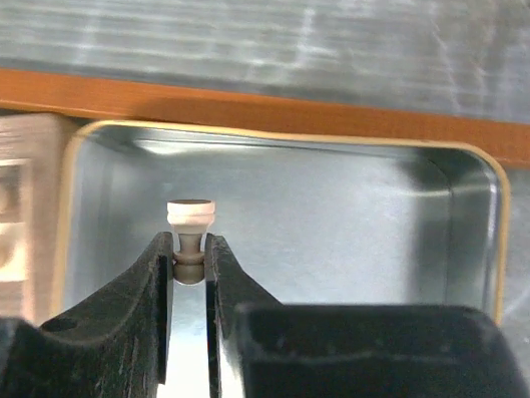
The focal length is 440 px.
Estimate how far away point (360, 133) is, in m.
0.209
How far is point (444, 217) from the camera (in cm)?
22.3
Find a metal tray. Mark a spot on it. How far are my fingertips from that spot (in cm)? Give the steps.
Where the fingertips would meet: at (192, 244), depth ≈ 14.9 cm
Metal tray: at (362, 221), depth ≈ 22.8 cm
Forward = object depth − fingertip depth = 22.8 − 14.9 = 7.9 cm
Right of the fingertips ≈ 8.6 cm
Down from the fingertips ≈ -0.2 cm
Straight-line distance = √(forward² + right² + down²) = √(7.9² + 8.6² + (-0.2)²) = 11.7 cm
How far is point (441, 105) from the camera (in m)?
0.229
